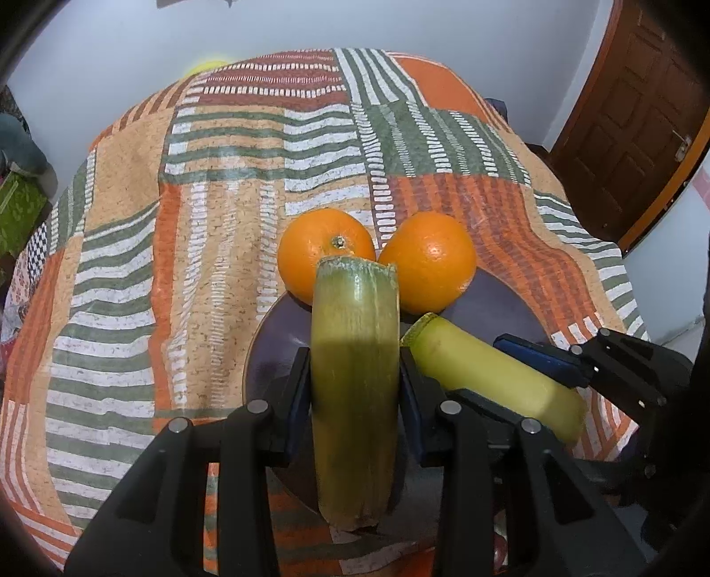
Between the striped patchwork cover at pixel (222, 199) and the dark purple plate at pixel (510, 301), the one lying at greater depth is the striped patchwork cover.
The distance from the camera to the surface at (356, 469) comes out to 8.6 cm.
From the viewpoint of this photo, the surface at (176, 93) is 20.8 cm away.
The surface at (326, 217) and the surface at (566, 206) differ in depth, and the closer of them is the surface at (326, 217).
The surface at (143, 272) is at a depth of 17.1 cm.
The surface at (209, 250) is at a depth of 18.4 cm.
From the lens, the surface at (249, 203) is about 21.2 cm away.
